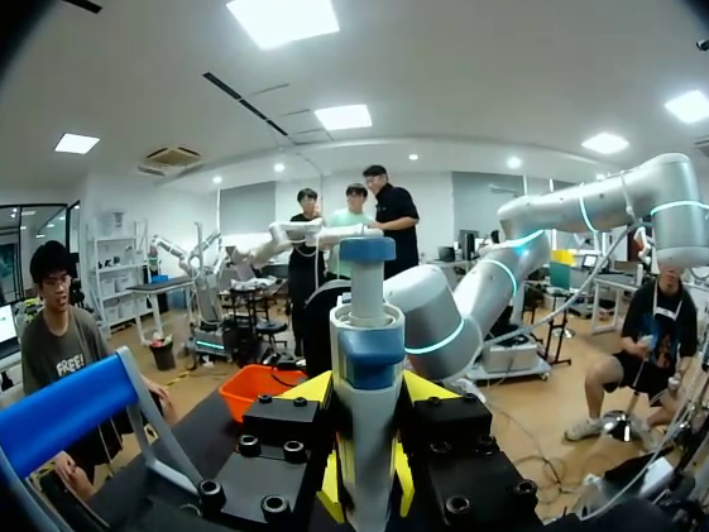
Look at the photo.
Which of the two, the spot at pixel x=511, y=137 or the spot at pixel x=219, y=162, is further from the camera?
1. the spot at pixel x=219, y=162 2. the spot at pixel x=511, y=137
Answer:
1
Which of the two, the spot at pixel x=252, y=215 or the spot at pixel x=401, y=298, is further from the camera?
1. the spot at pixel x=401, y=298 2. the spot at pixel x=252, y=215
Answer:
2
Which of the two, the spot at pixel x=218, y=460 or the spot at pixel x=145, y=195, is further from the camera?
1. the spot at pixel x=145, y=195 2. the spot at pixel x=218, y=460
Answer:
1
How far from the spot at pixel x=550, y=303 is the spot at pixel x=252, y=215?
1. 13.4 metres 2. 6.1 metres 3. 9.1 metres
Answer:
2
The spot at pixel x=550, y=303 — depth?
1. 1.7 metres 2. 3.4 metres
Answer:
2
How far are the spot at pixel x=145, y=195 and the spot at pixel x=218, y=460 from each other?
1. 21.9 metres 2. 5.3 metres 3. 2.6 metres 4. 10.8 metres
Answer:
2
